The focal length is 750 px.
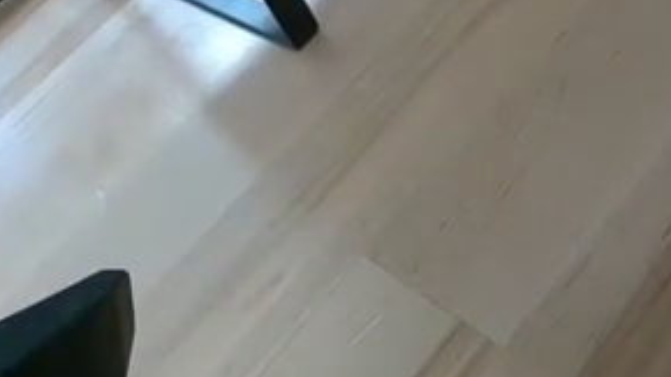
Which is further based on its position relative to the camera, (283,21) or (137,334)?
(283,21)

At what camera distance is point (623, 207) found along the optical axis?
0.153 m

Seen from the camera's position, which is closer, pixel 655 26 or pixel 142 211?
pixel 655 26

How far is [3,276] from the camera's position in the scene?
23.5 cm

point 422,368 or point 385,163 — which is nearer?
point 422,368

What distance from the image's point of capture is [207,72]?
251 mm

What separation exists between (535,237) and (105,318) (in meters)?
0.095

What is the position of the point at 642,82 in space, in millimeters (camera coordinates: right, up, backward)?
(70, 24, -170)

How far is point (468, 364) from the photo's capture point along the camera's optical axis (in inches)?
5.87

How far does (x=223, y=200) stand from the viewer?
0.210 meters

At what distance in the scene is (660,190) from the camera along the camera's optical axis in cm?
15.2

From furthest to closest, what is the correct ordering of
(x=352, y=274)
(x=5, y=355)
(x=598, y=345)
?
1. (x=352, y=274)
2. (x=598, y=345)
3. (x=5, y=355)

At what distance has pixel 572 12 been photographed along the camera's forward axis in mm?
192

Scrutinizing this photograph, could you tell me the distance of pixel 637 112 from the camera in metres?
0.166

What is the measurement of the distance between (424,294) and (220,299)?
0.055 m

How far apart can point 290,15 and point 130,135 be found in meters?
0.069

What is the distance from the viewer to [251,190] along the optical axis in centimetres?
20.7

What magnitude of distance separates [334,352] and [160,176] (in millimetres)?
93

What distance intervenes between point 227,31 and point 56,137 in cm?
7.3

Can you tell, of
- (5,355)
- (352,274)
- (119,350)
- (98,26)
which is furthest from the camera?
(98,26)

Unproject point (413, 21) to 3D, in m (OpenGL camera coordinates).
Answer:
(0.023, 0.049, -0.219)

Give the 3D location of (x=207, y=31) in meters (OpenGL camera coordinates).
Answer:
(-0.045, 0.056, -0.267)

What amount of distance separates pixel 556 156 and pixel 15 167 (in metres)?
0.194
